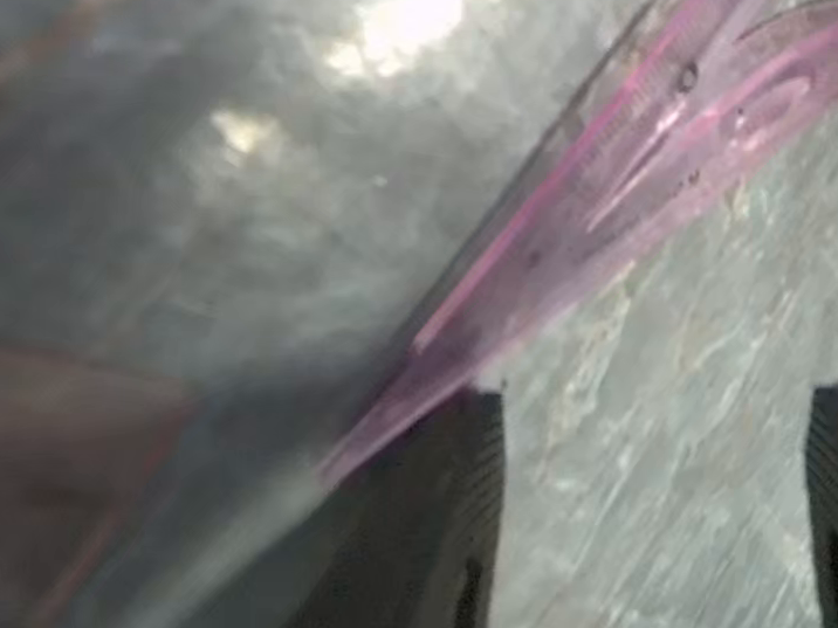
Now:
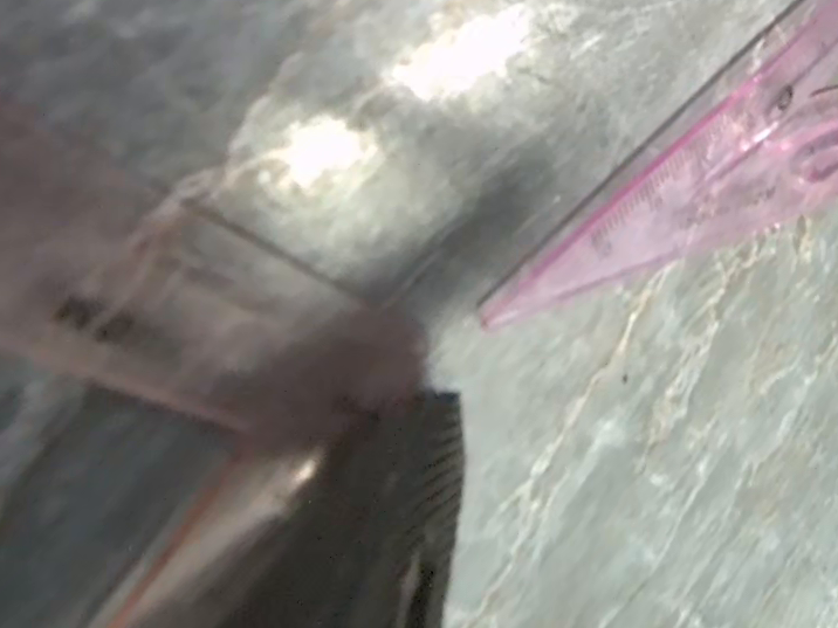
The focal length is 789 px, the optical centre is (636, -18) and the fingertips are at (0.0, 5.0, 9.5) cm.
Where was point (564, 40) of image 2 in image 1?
out of view
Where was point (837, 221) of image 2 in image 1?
[781, 167]
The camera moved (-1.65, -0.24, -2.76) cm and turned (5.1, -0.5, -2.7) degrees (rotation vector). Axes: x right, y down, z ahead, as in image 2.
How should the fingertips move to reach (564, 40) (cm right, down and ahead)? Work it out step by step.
Match in image 1: out of view, so can't triangulate
Estimated depth ≈ 9.9 cm
Right of the camera = (x - centre x) · depth / focal length = (564 - 636) · 9.9 / 789 = -0.9 cm
Down from the camera = (y - centre y) · depth / focal length = (40 - (-18)) · 9.9 / 789 = 0.7 cm
From the fingertips = (right, down, depth) - fingertips = (-0.9, 0.7, 9.9) - (0.0, 5.0, 9.5) = (-0.9, -4.3, 0.4) cm
Between the fingers? no
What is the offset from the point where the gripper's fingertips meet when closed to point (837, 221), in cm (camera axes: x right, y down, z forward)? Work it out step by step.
Match in image 1: (781, 167)
Lens distortion: small
Without the rotation = (781, 167) rotated by (-5.1, 0.5, 2.7) degrees = (781, 250)
Shift in x = 781 - 837 = -56 px
Pixels from centre = 781 - 636 = 145 px
Depth = (focal length · move right - pixels from centre · move ahead) / shift = (789 · (-1.65) - 145 · (-2.76)) / (-56) = (-1301.85 - (-400.2)) / (-56) = -901.65 / (-56) = 16.1 cm
Right of the camera ≈ 4.1 cm
Down from the camera ≈ 4.6 cm
From the fingertips = (right, down, depth) - fingertips = (4.1, 4.6, 16.1) - (0.0, 5.0, 9.5) = (4.1, -0.4, 6.6) cm
Between the fingers? no
